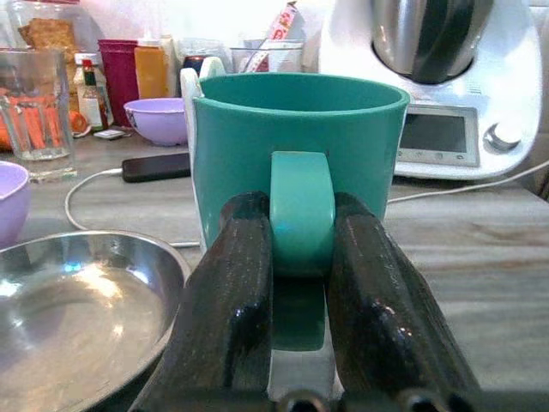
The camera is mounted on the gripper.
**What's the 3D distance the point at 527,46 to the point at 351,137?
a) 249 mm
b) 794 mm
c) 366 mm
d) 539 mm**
d

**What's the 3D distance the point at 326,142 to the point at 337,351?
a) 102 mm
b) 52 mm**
b

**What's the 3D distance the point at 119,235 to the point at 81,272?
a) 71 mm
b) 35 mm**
b

